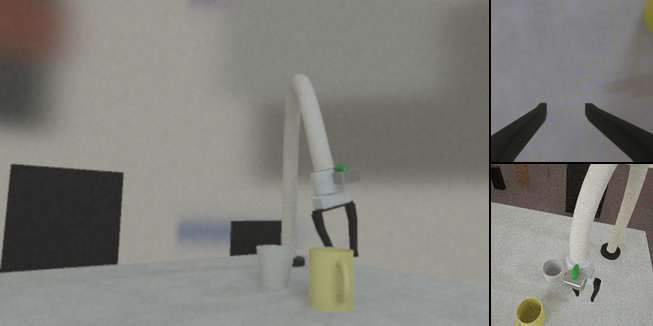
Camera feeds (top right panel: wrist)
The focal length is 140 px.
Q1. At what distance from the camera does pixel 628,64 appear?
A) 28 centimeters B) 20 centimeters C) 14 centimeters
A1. B) 20 centimeters

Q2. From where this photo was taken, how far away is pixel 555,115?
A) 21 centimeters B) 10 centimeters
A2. A) 21 centimeters

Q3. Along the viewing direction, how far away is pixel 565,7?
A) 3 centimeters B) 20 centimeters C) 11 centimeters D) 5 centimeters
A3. B) 20 centimeters

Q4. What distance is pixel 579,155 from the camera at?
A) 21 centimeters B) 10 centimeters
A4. A) 21 centimeters

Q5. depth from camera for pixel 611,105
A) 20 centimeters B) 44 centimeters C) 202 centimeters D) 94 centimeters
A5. A) 20 centimeters

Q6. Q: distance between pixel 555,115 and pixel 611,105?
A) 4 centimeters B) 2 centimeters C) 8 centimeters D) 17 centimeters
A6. C) 8 centimeters

